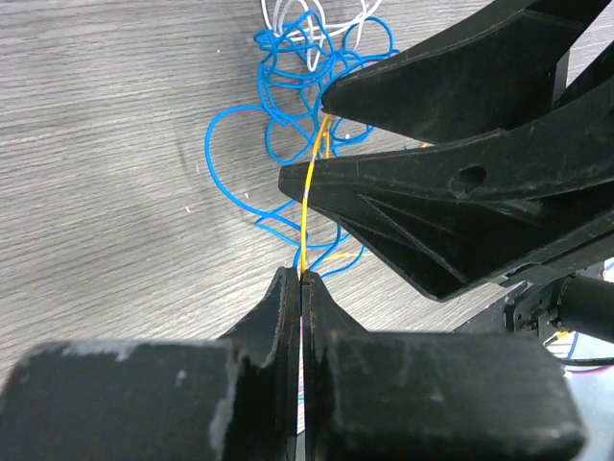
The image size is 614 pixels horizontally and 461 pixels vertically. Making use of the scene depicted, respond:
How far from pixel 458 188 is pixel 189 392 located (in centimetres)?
8.4

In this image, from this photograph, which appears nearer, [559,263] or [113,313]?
[559,263]

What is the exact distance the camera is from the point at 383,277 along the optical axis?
0.284 meters

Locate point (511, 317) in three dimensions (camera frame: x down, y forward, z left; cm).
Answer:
(8.6, 37.9, -20.7)

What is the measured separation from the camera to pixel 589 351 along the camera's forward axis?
50.8 cm

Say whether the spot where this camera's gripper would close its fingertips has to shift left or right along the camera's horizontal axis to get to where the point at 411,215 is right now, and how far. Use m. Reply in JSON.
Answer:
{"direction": "right", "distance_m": 0.039}

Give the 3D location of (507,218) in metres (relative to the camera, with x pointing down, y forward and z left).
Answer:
(-0.004, 0.110, -0.059)

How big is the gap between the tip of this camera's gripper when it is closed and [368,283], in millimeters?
138

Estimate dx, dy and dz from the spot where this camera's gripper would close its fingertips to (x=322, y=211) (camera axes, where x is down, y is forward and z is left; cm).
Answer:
(-2.7, 0.2, -0.9)

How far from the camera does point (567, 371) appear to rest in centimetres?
47.3

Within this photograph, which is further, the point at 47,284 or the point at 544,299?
the point at 544,299

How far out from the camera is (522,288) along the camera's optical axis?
395 mm

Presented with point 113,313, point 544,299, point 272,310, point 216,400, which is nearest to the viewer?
point 216,400

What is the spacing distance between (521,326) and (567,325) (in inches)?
2.58

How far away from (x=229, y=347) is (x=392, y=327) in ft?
0.924

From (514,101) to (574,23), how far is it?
0.031m

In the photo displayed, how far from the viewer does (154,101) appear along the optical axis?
18.5cm

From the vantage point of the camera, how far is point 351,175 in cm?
12.3

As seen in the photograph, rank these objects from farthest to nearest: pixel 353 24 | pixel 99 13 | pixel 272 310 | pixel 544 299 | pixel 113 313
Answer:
1. pixel 544 299
2. pixel 353 24
3. pixel 113 313
4. pixel 99 13
5. pixel 272 310

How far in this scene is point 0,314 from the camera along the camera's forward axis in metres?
0.165

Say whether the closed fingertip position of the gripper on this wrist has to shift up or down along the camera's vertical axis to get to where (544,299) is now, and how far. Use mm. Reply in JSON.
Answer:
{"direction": "down", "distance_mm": 54}

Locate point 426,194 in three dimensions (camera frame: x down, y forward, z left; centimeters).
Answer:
(-1.0, 10.3, -3.2)

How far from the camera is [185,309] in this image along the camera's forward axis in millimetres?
208

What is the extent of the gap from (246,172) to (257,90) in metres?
0.046

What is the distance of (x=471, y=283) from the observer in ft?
0.406

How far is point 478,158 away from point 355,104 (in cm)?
8.5
